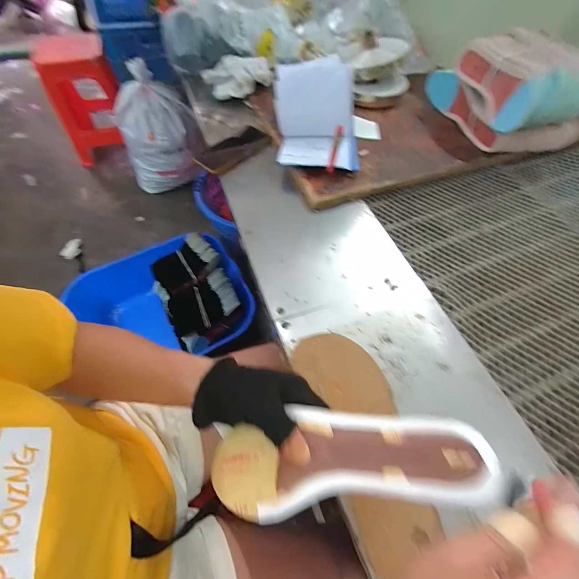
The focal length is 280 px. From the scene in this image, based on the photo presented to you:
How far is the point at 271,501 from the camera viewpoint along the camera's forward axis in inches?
8.27

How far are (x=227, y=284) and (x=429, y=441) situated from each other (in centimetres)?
83.0

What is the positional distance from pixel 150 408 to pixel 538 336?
23.13 inches

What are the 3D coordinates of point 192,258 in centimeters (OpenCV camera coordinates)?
(-36.2, -11.7, 103.1)

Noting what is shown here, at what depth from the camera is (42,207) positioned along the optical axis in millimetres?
1448

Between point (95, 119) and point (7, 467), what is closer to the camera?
point (7, 467)

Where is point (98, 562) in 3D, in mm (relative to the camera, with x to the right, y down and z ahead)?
(-158, 225, 227)

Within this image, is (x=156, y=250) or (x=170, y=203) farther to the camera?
(x=170, y=203)

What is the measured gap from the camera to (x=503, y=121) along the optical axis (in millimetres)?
505

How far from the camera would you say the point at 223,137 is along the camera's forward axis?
0.713 meters

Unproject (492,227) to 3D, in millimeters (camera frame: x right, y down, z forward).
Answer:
(387, -118, 525)

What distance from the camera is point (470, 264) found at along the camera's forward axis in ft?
1.570

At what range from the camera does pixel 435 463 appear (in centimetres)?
20.1

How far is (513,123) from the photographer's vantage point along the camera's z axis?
492mm

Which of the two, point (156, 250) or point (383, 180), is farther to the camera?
point (156, 250)

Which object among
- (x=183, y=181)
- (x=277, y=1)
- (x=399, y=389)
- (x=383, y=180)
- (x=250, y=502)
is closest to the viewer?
(x=250, y=502)

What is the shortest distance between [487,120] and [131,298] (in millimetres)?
1190

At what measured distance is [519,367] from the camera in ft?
1.267

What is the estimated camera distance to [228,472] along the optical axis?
0.800 ft

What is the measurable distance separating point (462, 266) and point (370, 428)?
37.5 cm

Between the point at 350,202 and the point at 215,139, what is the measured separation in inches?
16.94

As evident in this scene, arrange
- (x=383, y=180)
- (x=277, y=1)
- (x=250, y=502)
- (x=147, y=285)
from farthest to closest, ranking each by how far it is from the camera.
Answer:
(x=147, y=285) → (x=277, y=1) → (x=383, y=180) → (x=250, y=502)

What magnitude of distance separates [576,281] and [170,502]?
0.690 meters
